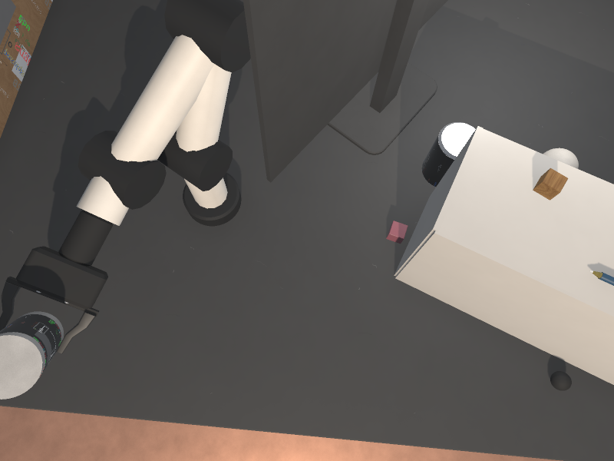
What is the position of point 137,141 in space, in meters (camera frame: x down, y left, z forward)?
(-0.110, 0.209, 0.547)

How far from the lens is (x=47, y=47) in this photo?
90.3 centimetres

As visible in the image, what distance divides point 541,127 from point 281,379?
686mm

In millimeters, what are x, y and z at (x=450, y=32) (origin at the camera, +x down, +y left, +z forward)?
(-421, -307, 943)

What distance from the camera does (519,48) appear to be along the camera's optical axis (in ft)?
3.058

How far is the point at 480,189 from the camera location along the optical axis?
56.2 cm

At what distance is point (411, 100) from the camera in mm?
868

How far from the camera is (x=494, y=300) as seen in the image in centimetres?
63.2

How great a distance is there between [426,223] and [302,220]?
233mm

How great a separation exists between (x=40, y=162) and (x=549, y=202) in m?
0.842

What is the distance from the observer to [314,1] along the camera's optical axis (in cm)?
45.6

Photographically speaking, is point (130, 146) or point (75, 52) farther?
point (75, 52)

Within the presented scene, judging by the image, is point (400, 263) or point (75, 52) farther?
point (75, 52)

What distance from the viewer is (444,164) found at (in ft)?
2.428

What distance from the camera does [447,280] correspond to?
653mm

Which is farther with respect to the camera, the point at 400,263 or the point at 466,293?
the point at 400,263

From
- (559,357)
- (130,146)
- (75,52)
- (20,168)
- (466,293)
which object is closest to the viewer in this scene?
(130,146)

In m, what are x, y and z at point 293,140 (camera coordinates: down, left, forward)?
(-0.133, 0.020, 0.659)

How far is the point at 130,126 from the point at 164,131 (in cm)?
4.1

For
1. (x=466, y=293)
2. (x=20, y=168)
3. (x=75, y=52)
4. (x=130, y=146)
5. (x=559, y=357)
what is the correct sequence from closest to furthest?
(x=130, y=146)
(x=466, y=293)
(x=559, y=357)
(x=20, y=168)
(x=75, y=52)

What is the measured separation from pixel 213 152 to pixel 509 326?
52.4 centimetres

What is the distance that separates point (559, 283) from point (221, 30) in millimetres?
479

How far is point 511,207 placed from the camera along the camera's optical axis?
55.5cm
